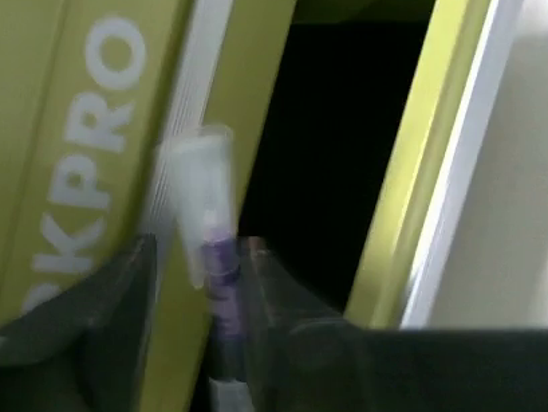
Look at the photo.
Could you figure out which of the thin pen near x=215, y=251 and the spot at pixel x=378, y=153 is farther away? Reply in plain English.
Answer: Measured from the camera, the farther of the thin pen near x=215, y=251 and the spot at pixel x=378, y=153 is the spot at pixel x=378, y=153.
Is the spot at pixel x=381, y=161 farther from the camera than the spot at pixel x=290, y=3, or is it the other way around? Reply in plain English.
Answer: Ranking the spot at pixel x=381, y=161 and the spot at pixel x=290, y=3 by depth, the farther comes out as the spot at pixel x=381, y=161.
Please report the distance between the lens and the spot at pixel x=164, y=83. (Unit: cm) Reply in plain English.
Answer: The z-distance from the camera to the spot at pixel x=164, y=83 is 14.2cm.
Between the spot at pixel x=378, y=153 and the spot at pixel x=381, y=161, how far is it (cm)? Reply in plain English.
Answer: Measured point to point, the spot at pixel x=381, y=161 and the spot at pixel x=378, y=153 are 0.4cm apart.
